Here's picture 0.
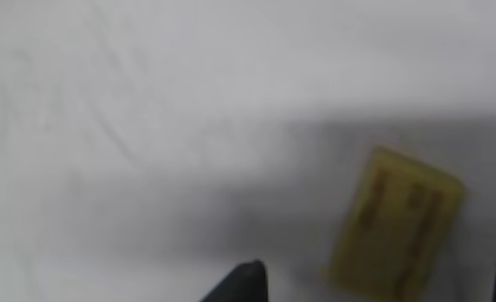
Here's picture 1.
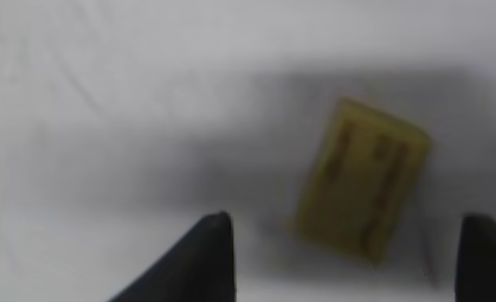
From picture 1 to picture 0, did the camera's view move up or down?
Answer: up
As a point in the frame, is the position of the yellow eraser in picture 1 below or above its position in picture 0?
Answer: above
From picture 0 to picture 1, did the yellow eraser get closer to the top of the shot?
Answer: yes
